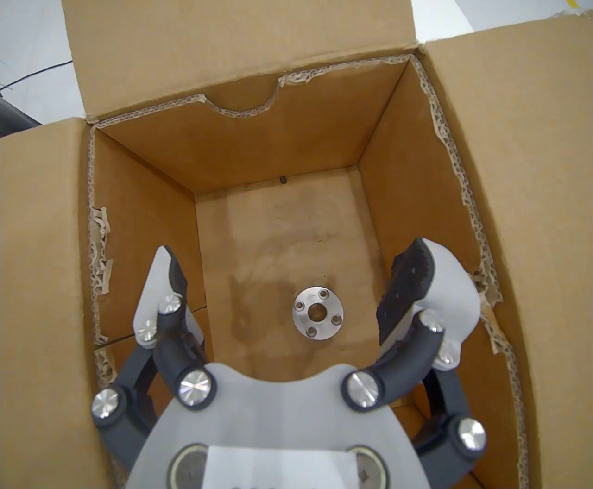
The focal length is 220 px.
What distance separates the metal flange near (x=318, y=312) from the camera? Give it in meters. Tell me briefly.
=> From the lens, the metal flange near (x=318, y=312) is about 0.242 m away.
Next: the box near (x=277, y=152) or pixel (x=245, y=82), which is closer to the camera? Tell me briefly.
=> For the box near (x=277, y=152) versus pixel (x=245, y=82), closer to the camera is pixel (x=245, y=82).
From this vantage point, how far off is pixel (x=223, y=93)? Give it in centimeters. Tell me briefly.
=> In this image, the depth of pixel (x=223, y=93) is roughly 14.5 cm.
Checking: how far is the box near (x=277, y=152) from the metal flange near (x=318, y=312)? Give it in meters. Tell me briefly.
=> The box near (x=277, y=152) and the metal flange near (x=318, y=312) are 0.174 m apart.
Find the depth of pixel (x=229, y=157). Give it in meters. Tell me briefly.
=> From the lens, pixel (x=229, y=157) is about 0.216 m away.
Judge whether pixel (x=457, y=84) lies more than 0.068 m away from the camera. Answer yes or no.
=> Yes
